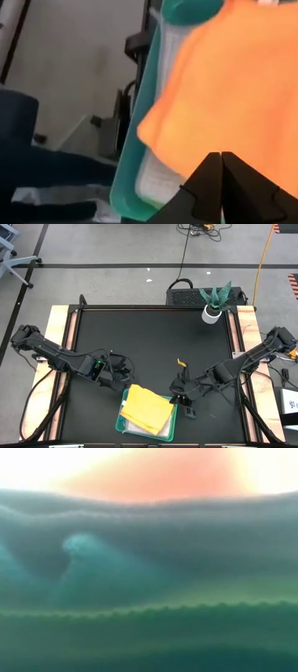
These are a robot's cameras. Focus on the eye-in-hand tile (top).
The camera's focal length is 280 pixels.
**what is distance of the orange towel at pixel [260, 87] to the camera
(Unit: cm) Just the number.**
23.7

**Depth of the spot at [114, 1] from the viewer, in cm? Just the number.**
184.4

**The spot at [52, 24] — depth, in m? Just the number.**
2.068

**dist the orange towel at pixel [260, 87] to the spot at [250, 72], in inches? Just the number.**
0.6

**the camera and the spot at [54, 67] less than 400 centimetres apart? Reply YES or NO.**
YES

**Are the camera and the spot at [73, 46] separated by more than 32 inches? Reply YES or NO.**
YES

